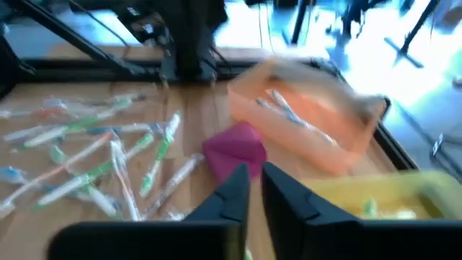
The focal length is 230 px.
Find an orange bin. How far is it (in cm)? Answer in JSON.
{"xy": [333, 157], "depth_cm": 36.9}
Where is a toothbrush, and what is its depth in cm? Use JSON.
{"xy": [149, 177], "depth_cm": 35.4}
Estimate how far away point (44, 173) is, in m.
0.34
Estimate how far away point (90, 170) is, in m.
0.35
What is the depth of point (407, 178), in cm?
33.0
